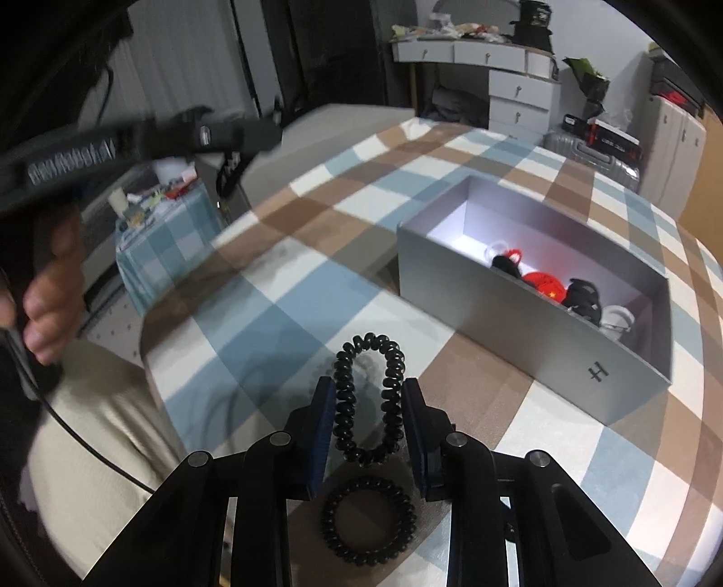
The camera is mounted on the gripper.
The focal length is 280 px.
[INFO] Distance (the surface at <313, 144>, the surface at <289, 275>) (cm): 23
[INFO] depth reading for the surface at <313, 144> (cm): 34
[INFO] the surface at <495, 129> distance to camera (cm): 115
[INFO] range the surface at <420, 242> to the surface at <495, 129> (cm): 153
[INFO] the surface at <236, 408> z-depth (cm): 16
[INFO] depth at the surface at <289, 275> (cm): 23
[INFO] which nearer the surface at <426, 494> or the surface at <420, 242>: surface at <426, 494>
